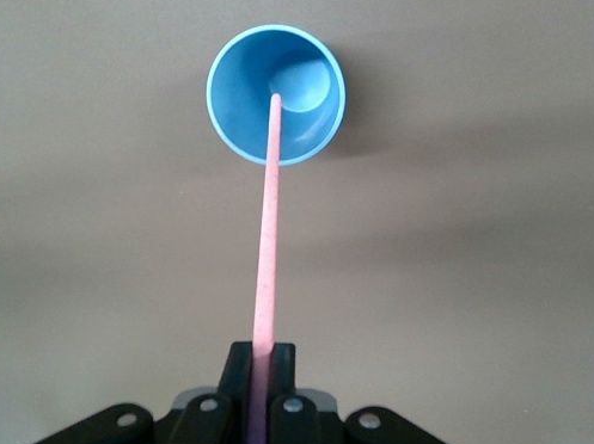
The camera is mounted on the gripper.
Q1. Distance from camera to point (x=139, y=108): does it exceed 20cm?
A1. Yes.

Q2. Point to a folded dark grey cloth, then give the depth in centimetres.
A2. No folded dark grey cloth in this image.

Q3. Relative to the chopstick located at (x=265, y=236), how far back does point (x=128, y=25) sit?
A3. Roughly 15.8cm.

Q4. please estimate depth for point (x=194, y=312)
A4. Roughly 44.9cm.

